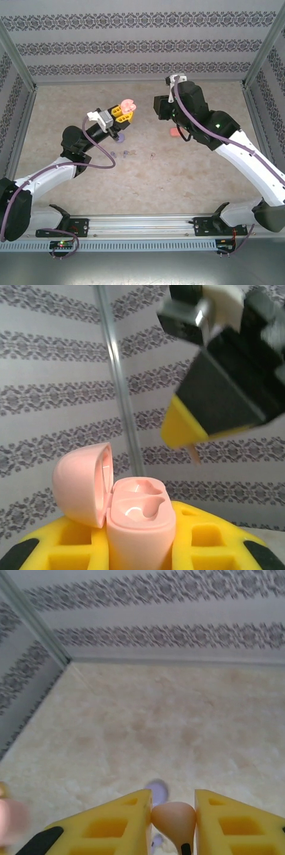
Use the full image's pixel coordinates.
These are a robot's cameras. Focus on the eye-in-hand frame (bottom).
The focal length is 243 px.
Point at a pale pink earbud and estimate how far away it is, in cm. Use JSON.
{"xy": [173, 817], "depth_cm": 8.6}
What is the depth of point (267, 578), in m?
0.458
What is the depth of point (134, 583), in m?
0.553
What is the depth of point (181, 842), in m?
0.082
